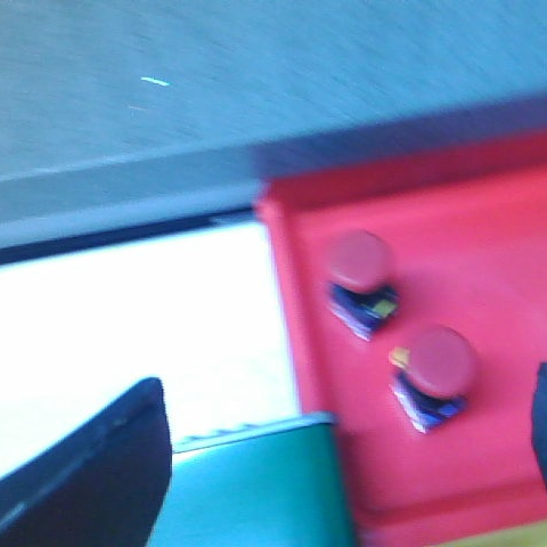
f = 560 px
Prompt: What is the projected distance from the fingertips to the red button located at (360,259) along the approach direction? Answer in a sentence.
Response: Along where the gripper points, the separation between its tips and the red button located at (360,259) is 208 millimetres.

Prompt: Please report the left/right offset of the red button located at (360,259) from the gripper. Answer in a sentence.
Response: Laterally, the red button located at (360,259) lies away from the gripper tips by 7 millimetres right.

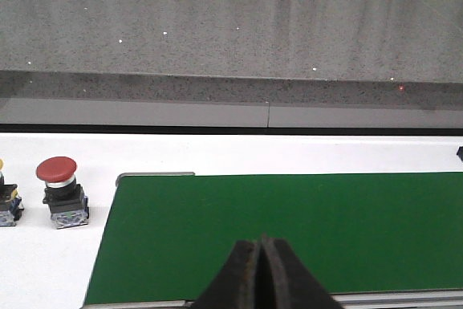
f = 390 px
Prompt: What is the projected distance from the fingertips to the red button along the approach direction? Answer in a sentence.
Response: Along where the gripper points, the separation between its tips and the red button is 291 millimetres.

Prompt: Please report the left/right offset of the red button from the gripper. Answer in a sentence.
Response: Laterally, the red button lies away from the gripper tips by 200 millimetres left.

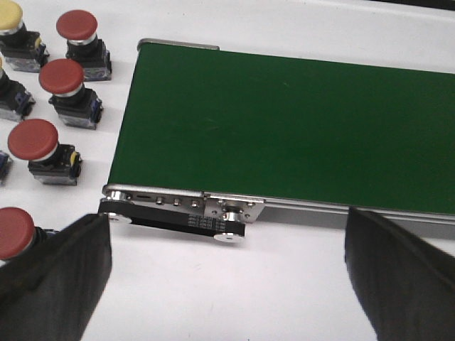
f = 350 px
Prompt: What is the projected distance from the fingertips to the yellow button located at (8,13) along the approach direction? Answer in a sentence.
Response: Along where the gripper points, the separation between its tips and the yellow button located at (8,13) is 271 millimetres.

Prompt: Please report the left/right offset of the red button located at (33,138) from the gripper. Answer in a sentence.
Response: Laterally, the red button located at (33,138) lies away from the gripper tips by 154 millimetres left.

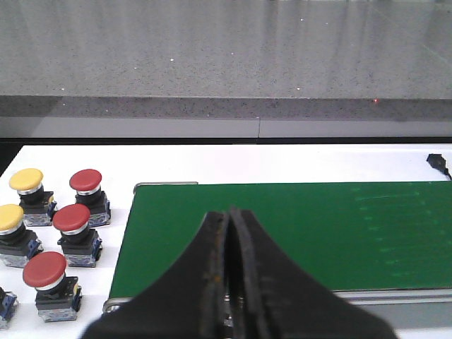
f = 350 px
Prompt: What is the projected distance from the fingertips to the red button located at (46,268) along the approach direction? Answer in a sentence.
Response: Along where the gripper points, the separation between its tips and the red button located at (46,268) is 180 millimetres.

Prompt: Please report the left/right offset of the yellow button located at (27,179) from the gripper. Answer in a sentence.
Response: Laterally, the yellow button located at (27,179) lies away from the gripper tips by 240 millimetres left.

